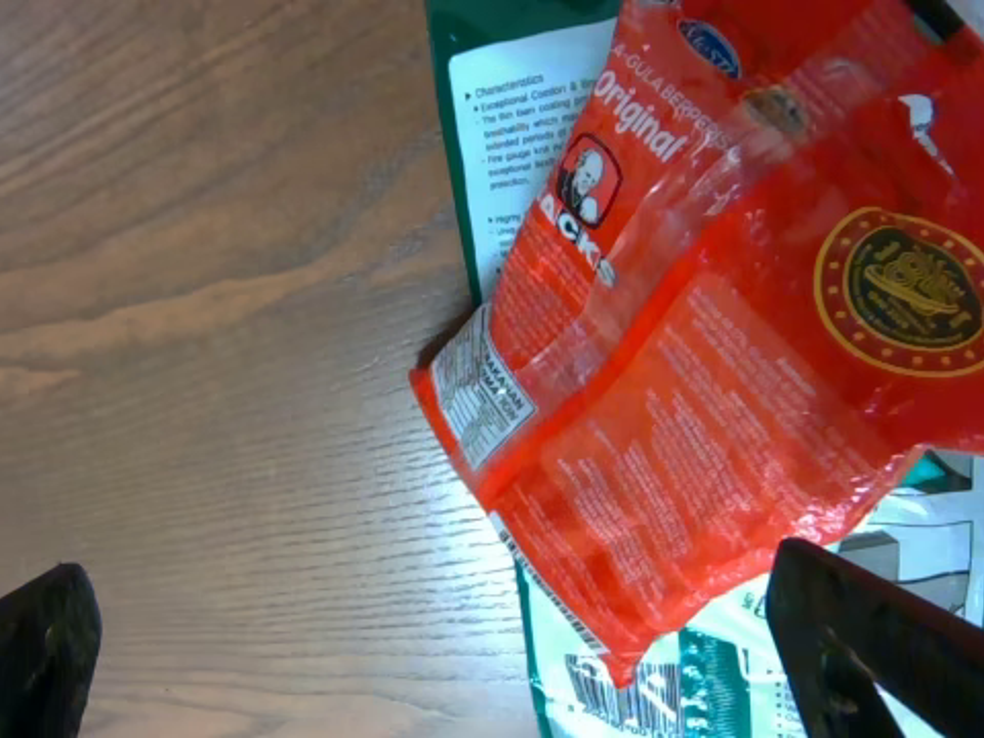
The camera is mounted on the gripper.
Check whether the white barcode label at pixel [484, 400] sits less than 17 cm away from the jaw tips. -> yes
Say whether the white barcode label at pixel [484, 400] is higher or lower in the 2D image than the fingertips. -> higher
